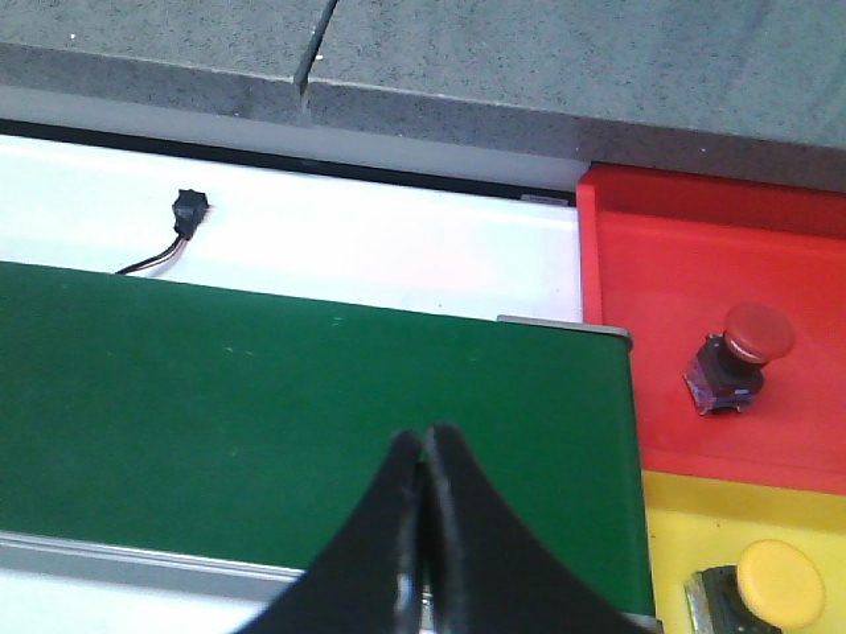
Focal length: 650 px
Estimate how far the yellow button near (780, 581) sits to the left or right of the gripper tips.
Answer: Probably 0.155 m right.
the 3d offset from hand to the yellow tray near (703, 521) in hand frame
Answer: 0.161 m right, 0.183 m down and 0.216 m forward in the gripper frame.
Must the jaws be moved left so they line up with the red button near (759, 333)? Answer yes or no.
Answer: No.
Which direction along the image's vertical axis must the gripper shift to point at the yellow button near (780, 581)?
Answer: Shift down.
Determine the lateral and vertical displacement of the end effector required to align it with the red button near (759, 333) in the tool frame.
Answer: To center the red button near (759, 333) on the tool axis, the gripper moves 0.187 m right and 0.076 m down.
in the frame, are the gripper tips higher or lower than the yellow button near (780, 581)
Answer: The gripper tips are higher in the frame.
